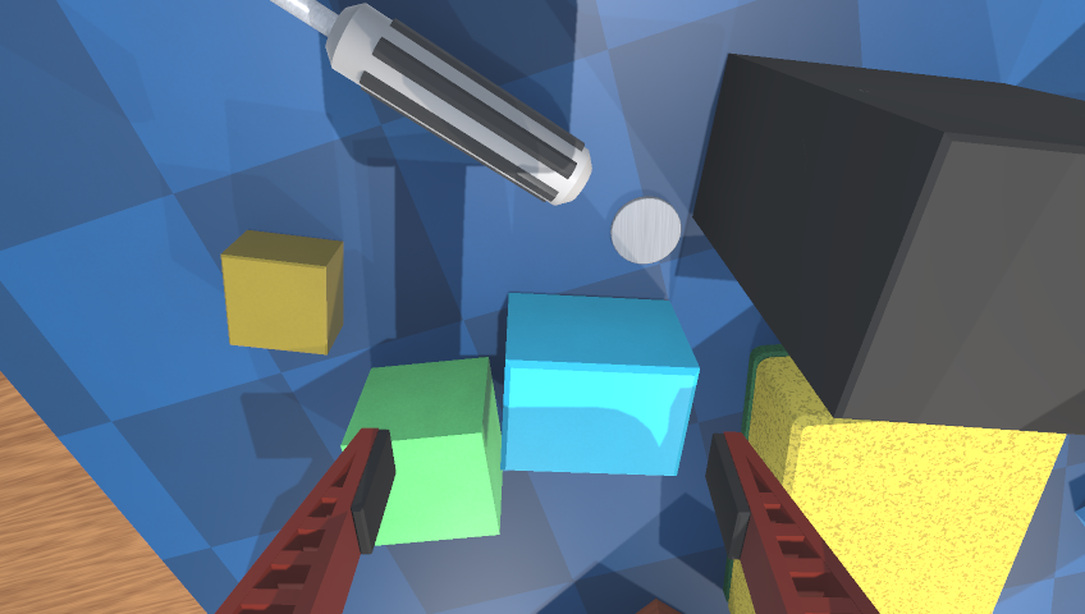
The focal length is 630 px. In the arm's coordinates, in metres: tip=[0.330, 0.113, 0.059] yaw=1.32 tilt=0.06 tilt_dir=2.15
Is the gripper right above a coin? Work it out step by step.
Coin: pixel (645, 229)
Going straight down, the gripper lands at: (547, 391)
Gap right in the image ≈ 0.028 m
Gap up in the image ≈ 0.027 m
Image right, in the arm's axes = (cos(yaw), sin(yaw)) = (cos(1.32), sin(1.32)) = (0.248, 0.969)
Image up, in the arm's axes = (-sin(yaw), cos(yaw)) = (-0.969, 0.248)
Move = gap right * image right + gap up * image up = 0.028 * (0.248, 0.969) + 0.027 * (-0.969, 0.248) = (-0.019, 0.034) m
Target = tip + move = (0.330, 0.113) + (-0.019, 0.034) = (0.311, 0.147) m
Distance to move = sqrt((-0.019)^2 + 0.034^2) = 0.039 m
Lined up (within 0.02 m)? 0.039 >= 0.02, so no
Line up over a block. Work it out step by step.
Block: pixel (595, 385)
Going straight down, the gripper lands at: (547, 391)
Gap right in the image ≈ 0.012 m
Gap up in the image ≈ 0.001 m
Image right, in the arm's axes = (cos(yaw), sin(yaw)) = (cos(1.32), sin(1.32)) = (0.248, 0.969)
Image up, in the arm's axes = (-sin(yaw), cos(yaw)) = (-0.969, 0.248)
Move = gap right * image right + gap up * image up = 0.012 * (0.248, 0.969) + 0.001 * (-0.969, 0.248) = (0.002, 0.012) m
Target = tip + move = (0.330, 0.113) + (0.002, 0.012) = (0.332, 0.125) m
Distance to move = sqrt(0.002^2 + 0.012^2) = 0.012 m
Lined up before the move (within 0.02 m)? 0.012 < 0.02, so yes
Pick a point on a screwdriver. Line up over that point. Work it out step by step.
Screwdriver: pixel (449, 100)
Going straight down, the gripper lands at: (547, 391)
Gap right in the image ≈ -0.021 m
Gap up in the image ≈ 0.064 m
Image right, in the arm's axes = (cos(yaw), sin(yaw)) = (cos(1.32), sin(1.32)) = (0.248, 0.969)
Image up, in the arm's axes = (-sin(yaw), cos(yaw)) = (-0.969, 0.248)
Move = gap right * image right + gap up * image up = -0.021 * (0.248, 0.969) + 0.064 * (-0.969, 0.248) = (-0.067, -0.004) m
Target = tip + move = (0.330, 0.113) + (-0.067, -0.004) = (0.263, 0.109) m
Distance to move = sqrt((-0.067)^2 + (-0.004)^2) = 0.067 m
Lined up before the move (within 0.02 m)? 0.067 >= 0.02, so no
